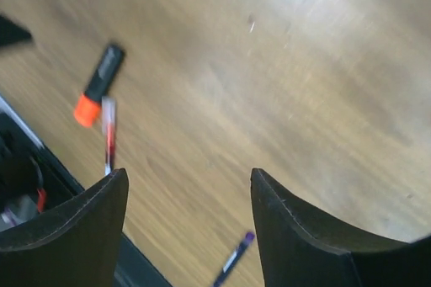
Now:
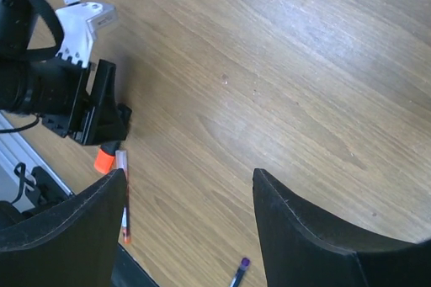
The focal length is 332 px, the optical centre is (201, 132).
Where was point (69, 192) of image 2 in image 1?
[40, 144]
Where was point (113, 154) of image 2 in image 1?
[98, 103]
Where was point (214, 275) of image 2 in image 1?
[210, 247]
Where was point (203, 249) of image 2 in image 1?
[200, 219]
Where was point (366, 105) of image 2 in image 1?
[424, 71]
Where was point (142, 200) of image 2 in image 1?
[131, 160]
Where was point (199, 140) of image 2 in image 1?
[210, 95]
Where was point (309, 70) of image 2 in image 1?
[360, 21]
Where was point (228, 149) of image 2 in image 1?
[245, 108]
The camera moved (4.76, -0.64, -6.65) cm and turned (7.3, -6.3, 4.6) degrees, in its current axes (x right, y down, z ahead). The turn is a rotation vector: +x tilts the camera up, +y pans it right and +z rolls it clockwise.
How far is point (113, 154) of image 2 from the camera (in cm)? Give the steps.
Same point in image 1: (98, 103)
Lens distortion: small
Without the rotation = (98, 103) rotated by (-7.3, 6.3, -4.6) degrees = (137, 152)
Disparity in x = 137 - 113 = 24 px
Pixels from centre = 137 - 201 = -64 px
Depth = (focal length * move right - pixels from centre * move ahead) / disparity = (332 * 4.76 - (-64) * (-6.65)) / 24 = (1580.32 - 425.6) / 24 = 1154.72 / 24 = 48.1 cm
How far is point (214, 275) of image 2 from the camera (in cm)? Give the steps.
Same point in image 1: (210, 247)
Lens distortion: small
Without the rotation = (210, 247) rotated by (-7.3, 6.3, -4.6) degrees = (260, 296)
Disparity in x = 260 - 214 = 46 px
Pixels from centre = 260 - 201 = 59 px
Depth = (focal length * move right - pixels from centre * move ahead) / disparity = (332 * 4.76 - 59 * (-6.65)) / 46 = (1580.32 - (-392.35)) / 46 = 1972.67 / 46 = 42.9 cm
